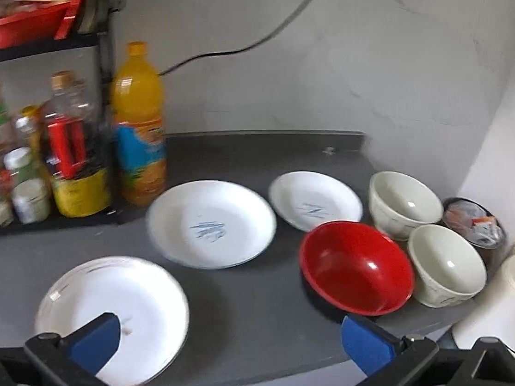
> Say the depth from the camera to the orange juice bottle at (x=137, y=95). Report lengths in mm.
The orange juice bottle at (x=137, y=95) sits about 467 millimetres away.
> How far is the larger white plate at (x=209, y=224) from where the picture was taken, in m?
Somewhere near 0.591 metres.
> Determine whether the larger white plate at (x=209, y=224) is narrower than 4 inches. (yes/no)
No
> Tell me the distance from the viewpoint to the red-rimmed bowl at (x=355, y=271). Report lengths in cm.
Maybe 51.8 centimetres.
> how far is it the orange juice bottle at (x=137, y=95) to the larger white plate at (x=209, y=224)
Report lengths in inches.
approx 9.8 inches
